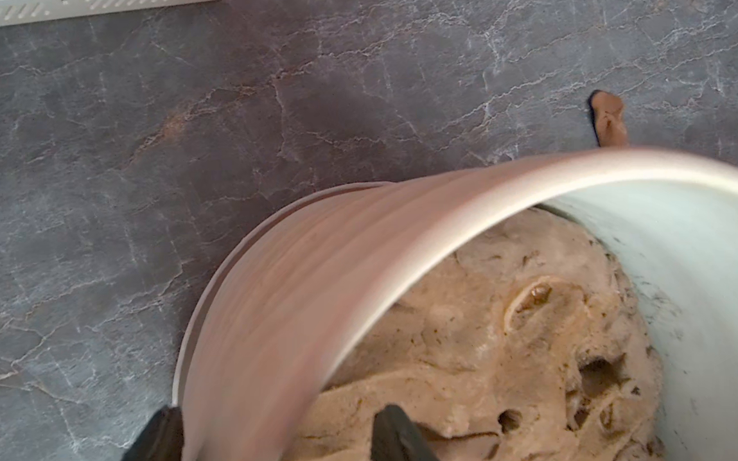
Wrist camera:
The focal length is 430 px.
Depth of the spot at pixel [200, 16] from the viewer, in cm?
about 22.3 cm
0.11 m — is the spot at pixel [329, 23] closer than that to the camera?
no
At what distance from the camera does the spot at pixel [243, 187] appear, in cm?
about 23.7 cm
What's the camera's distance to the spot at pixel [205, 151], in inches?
about 9.0 in
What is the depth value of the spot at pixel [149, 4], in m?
about 0.208 m
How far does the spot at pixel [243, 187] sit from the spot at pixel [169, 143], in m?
about 0.047 m
